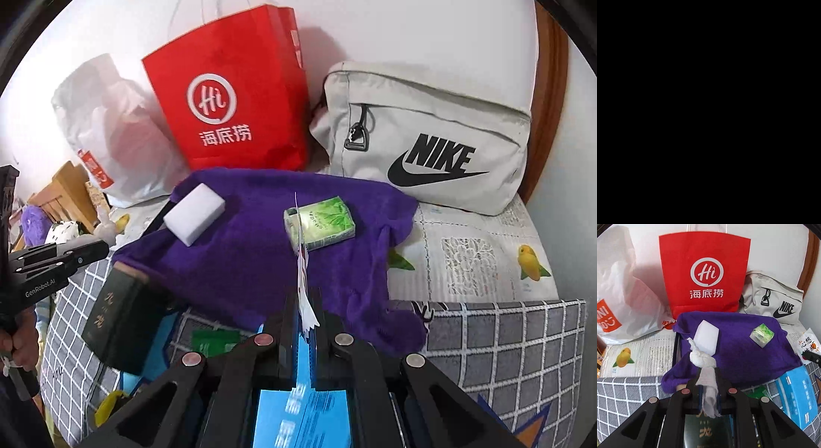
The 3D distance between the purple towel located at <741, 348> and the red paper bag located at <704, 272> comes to 22.1 cm.
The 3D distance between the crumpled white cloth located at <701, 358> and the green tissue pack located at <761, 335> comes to 21.5 cm.
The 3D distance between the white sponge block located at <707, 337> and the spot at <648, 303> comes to 17.8 cm.
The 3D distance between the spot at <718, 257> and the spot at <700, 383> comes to 26.8 cm.
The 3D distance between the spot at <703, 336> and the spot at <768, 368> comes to 18.7 cm.
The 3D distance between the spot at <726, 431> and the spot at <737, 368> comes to 15.0 cm.
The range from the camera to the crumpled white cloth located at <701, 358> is 12.3 cm.
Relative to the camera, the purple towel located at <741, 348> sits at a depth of 27.4 cm.
